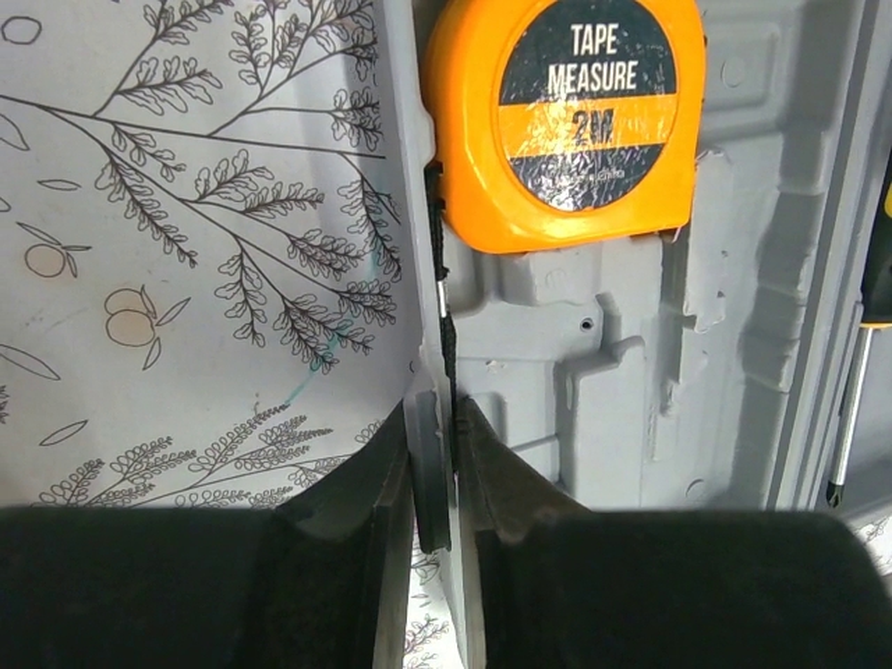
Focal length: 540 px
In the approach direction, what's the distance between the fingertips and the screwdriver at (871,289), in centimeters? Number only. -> 3
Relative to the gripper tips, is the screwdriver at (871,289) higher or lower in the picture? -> higher
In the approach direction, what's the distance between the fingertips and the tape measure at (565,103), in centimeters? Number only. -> 2
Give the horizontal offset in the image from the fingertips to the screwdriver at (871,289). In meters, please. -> right by 0.13
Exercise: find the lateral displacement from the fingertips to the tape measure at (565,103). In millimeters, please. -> right by 26
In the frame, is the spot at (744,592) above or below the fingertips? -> below
